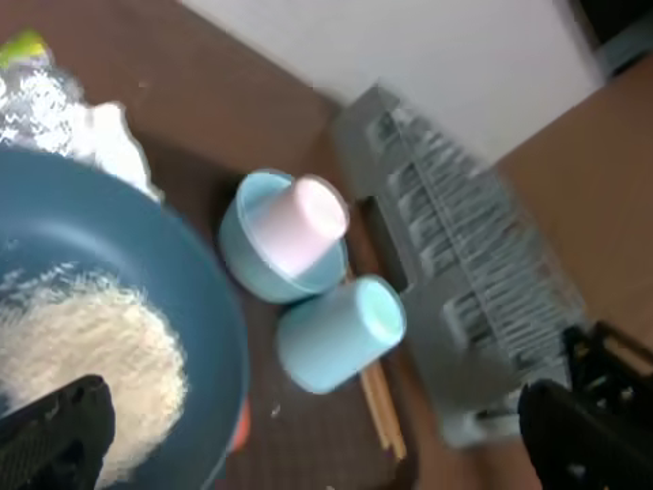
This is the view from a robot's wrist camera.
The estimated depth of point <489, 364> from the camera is 46.1 cm.
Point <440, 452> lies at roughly 44.2 cm from the camera.
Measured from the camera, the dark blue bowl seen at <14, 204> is 24.1 cm away.
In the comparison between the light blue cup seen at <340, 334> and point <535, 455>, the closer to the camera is point <535, 455>.
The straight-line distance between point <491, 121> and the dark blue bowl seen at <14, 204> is 95.7 cm.
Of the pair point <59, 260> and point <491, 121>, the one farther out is point <491, 121>.
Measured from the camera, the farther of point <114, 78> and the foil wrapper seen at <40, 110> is point <114, 78>.
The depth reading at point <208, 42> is 55.3 cm.
